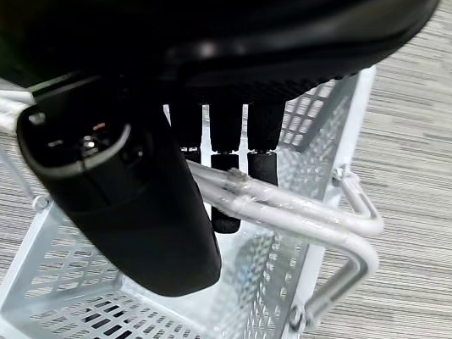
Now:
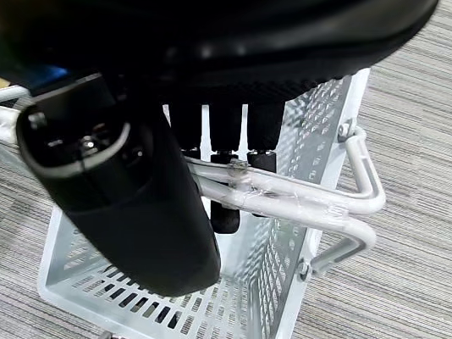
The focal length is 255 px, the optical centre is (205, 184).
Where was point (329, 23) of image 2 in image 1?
on the gripper
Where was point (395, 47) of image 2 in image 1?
on the gripper
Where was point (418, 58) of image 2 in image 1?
hidden
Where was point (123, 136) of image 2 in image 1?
on the gripper
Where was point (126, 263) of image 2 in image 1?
on the gripper
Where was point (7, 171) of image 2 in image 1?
out of view
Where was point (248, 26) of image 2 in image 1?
on the gripper
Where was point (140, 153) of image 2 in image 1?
on the gripper
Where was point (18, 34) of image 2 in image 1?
on the gripper
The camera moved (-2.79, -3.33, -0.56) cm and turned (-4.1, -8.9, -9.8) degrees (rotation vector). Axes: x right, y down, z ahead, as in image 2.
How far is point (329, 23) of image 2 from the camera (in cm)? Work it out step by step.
Match in image 1: it moves with the camera, so can't triangulate
Estimated depth ~ 4.5 cm
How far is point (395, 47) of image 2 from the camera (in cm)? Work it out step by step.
Match in image 1: it moves with the camera, so can't triangulate
Estimated depth ~ 6.0 cm
